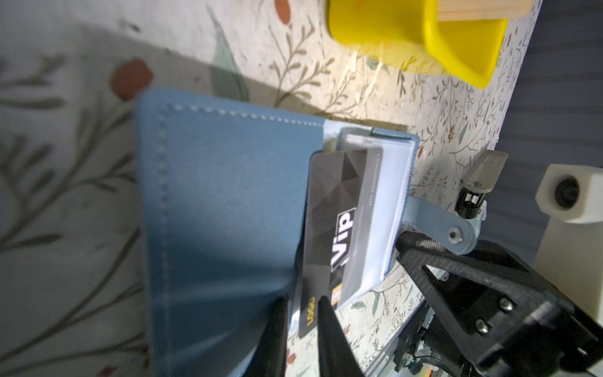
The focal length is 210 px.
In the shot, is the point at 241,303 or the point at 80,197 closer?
the point at 80,197

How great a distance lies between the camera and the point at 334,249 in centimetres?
10.6

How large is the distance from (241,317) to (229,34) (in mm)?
86

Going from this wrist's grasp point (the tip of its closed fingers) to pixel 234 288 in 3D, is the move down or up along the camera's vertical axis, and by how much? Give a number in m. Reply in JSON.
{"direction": "up", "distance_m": 0.019}

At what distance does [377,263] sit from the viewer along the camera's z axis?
143 mm

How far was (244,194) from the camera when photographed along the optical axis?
0.066 metres

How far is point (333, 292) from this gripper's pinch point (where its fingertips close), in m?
0.027

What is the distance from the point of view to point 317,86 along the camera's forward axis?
8.5 centimetres

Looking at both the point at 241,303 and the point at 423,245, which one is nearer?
the point at 241,303

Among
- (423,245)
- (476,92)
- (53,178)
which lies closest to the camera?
(53,178)

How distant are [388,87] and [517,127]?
57.2cm

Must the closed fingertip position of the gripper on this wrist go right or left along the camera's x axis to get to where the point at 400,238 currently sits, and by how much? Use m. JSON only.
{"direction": "right", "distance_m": 0.076}

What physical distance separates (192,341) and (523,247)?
0.703 meters

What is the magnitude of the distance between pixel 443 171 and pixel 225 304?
26.2 centimetres

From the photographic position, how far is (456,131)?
0.783 feet

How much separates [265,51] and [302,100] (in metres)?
0.021

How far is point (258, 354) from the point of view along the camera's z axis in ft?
0.211

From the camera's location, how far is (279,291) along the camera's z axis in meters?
0.086

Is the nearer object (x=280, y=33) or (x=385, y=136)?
(x=280, y=33)

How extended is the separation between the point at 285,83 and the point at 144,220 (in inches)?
2.29

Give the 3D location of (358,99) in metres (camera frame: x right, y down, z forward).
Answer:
(0.029, -0.041, 0.105)

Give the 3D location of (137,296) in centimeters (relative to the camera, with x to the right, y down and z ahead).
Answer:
(-4.7, 2.9, 6.0)

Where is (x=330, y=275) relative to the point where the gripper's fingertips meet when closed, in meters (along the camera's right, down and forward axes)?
(0.015, -0.009, 0.014)

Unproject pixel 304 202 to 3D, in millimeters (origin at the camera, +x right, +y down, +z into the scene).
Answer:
(2, 5, 85)

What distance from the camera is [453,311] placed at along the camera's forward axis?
0.483ft

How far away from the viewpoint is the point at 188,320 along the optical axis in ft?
0.211

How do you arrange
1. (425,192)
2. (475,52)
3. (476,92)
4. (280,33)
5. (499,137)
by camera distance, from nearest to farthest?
(280,33) < (475,52) < (425,192) < (476,92) < (499,137)
